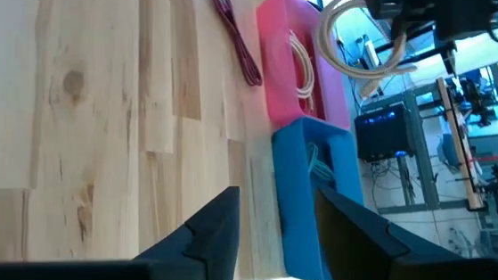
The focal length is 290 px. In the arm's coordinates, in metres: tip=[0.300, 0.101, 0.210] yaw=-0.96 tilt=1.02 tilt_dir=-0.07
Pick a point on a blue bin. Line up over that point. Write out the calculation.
Blue bin: at (321, 130)
Where the gripper would land: (86, 230)
Offset right in the picture: about 0.352 m
Offset up in the picture: about 0.199 m
Picture right, in the arm's axes = (cos(yaw), sin(yaw)) = (cos(-0.96), sin(-0.96)) = (0.574, -0.819)
Picture up, in the arm's axes = (-sin(yaw), cos(yaw)) = (0.819, 0.574)
Move = offset right * picture right + offset up * picture up = 0.352 * (0.574, -0.819) + 0.199 * (0.819, 0.574) = (0.365, -0.174) m
Goal = tip + move = (0.300, 0.101) + (0.365, -0.174) = (0.665, -0.073) m
Distance to move = sqrt(0.365^2 + (-0.174)^2) = 0.404 m
Lined up before moving (within 0.02 m)? 0.404 >= 0.02, so no
